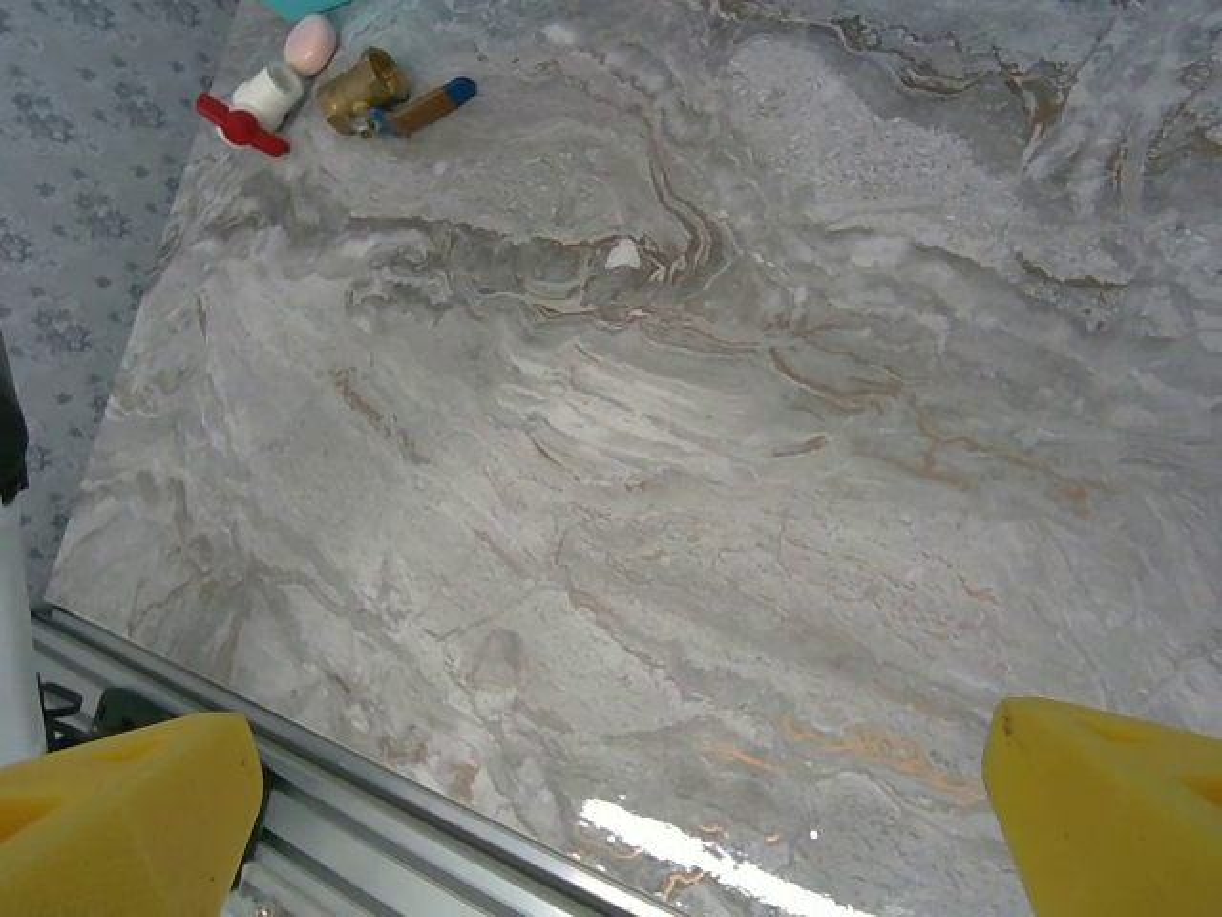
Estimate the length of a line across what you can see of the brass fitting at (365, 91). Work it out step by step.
Real size ≈ 6.4 cm
Endpoints: (327, 121), (398, 66)
Size in pixels = sqrt((398 - 327)^2 + (121 - 66)^2) = 90 px
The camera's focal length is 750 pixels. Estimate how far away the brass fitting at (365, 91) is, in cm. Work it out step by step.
Distance from the camera = focal length * real size / size in pixels = 750 * 6.4 / 90 = 53.3 cm
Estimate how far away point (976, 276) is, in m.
0.300
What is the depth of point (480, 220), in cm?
46.3
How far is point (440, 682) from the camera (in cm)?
39.2
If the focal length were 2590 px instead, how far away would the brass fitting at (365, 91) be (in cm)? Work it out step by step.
Distance from the camera = focal length * real size / size in pixels = 2590 * 6.4 / 90 = 184.2 cm
